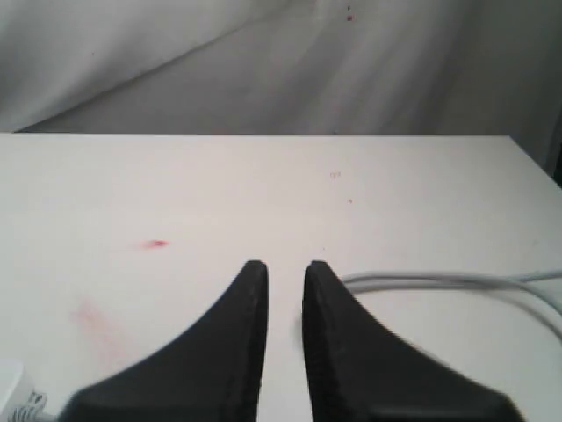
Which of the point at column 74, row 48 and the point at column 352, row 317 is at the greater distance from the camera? The point at column 74, row 48.
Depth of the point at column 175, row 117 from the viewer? 98.5 centimeters.
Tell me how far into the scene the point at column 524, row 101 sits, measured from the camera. 93.5 centimeters.
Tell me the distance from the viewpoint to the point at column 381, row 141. 67.7 centimeters.
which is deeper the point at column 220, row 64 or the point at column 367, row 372 The point at column 220, row 64.
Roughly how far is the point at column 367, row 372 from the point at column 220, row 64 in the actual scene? 91.6 centimeters.
